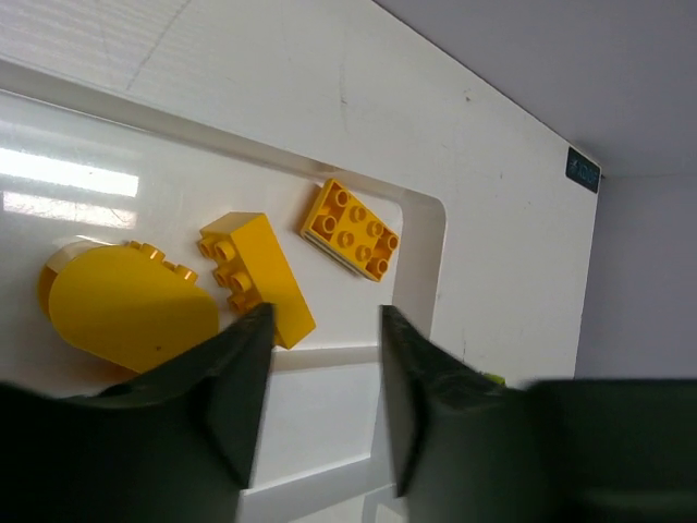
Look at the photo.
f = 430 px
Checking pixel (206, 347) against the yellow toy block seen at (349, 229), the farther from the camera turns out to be the yellow toy block seen at (349, 229).
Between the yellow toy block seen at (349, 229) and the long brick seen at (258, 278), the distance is 6.8 centimeters.
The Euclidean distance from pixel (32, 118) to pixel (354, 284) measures 18.0 centimeters.
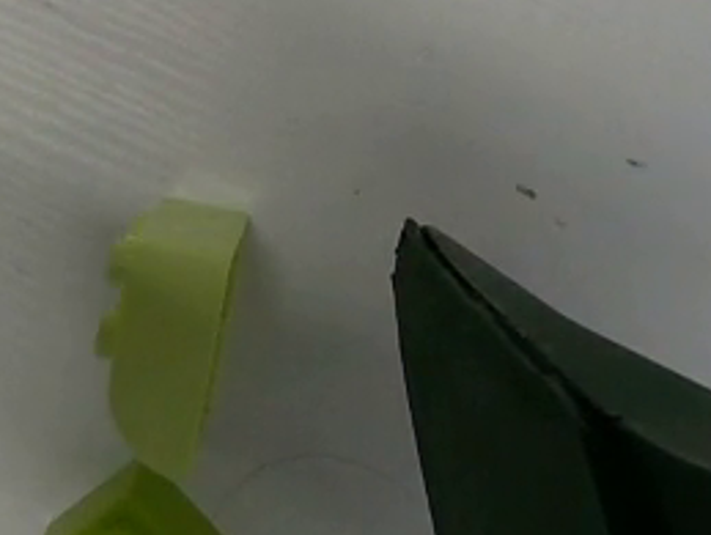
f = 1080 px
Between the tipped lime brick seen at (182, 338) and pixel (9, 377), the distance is 6.1 centimeters.
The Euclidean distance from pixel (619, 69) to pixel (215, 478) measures 12.4 centimeters.
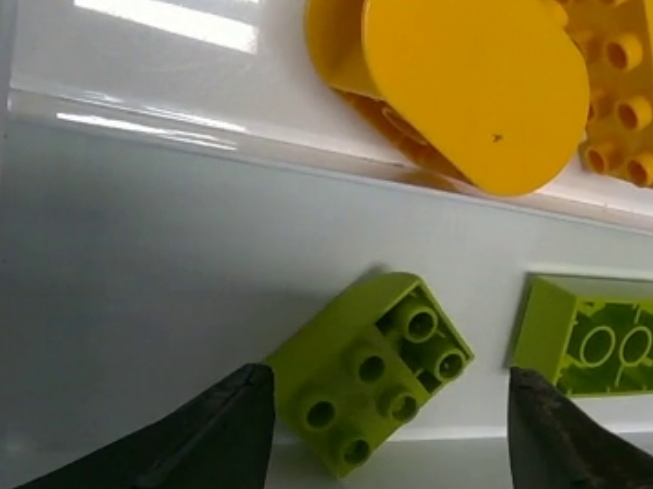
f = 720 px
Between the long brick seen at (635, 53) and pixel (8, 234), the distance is 14.5 centimeters.
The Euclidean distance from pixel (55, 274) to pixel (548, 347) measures 12.9 centimeters.
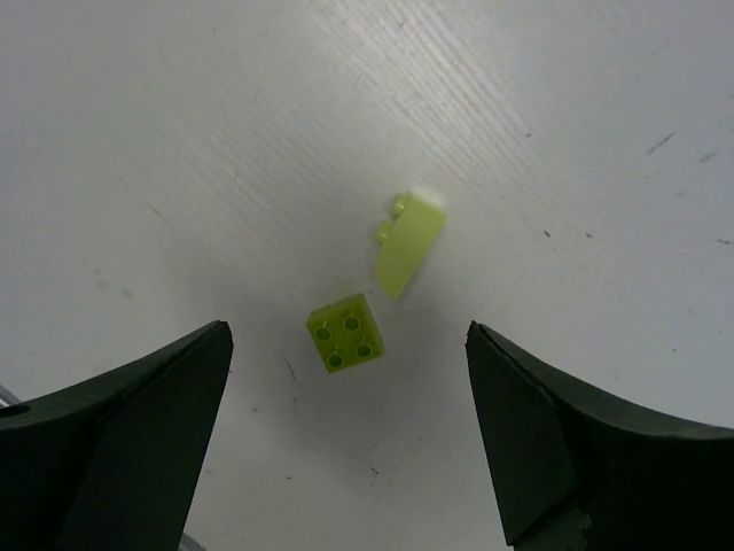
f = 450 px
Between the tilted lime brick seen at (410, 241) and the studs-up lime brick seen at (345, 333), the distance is 6.0 centimeters.
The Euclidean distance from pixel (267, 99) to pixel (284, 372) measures 15.0 centimeters.
